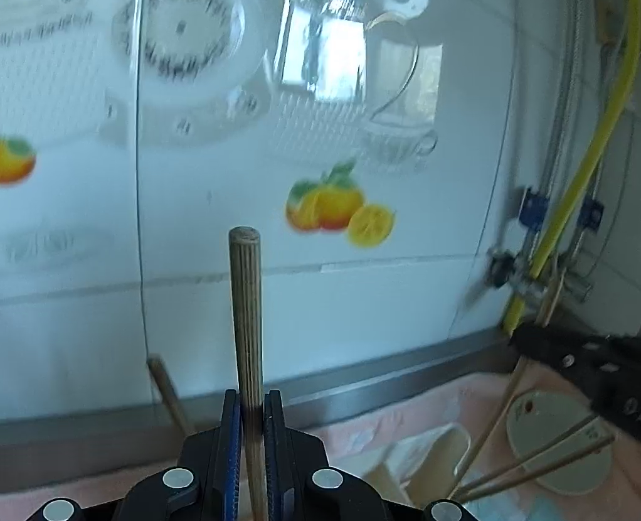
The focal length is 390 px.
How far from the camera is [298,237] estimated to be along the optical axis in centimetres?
27.9

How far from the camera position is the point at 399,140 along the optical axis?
11.32 inches

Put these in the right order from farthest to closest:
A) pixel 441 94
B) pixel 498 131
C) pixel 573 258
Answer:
pixel 573 258 > pixel 498 131 > pixel 441 94

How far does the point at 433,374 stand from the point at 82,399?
353 mm

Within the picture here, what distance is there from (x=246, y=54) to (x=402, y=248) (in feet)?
0.673

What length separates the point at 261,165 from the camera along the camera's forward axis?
0.242m

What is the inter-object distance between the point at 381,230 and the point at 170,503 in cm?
27.7

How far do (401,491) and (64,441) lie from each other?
25.4 cm

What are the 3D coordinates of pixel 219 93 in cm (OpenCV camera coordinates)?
(-5.6, -10.1, 21.0)

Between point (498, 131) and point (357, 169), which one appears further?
point (498, 131)

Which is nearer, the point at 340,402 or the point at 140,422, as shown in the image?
the point at 140,422

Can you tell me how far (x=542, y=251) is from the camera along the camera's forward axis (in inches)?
17.34

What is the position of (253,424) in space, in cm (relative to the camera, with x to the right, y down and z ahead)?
(-1.9, 5.0, 10.8)

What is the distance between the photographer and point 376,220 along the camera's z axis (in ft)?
1.010

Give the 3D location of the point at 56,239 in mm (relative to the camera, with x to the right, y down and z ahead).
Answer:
(-155, -17, 192)

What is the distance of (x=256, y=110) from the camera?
0.225 meters

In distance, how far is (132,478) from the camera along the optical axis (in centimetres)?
24.7

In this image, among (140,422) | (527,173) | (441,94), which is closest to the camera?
(140,422)

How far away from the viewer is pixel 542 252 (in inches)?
17.36

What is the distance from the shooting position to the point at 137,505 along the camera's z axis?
5.7 centimetres

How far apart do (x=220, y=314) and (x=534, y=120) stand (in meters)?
0.383

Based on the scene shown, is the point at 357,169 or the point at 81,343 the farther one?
the point at 357,169

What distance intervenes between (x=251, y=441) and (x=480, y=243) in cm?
35.1
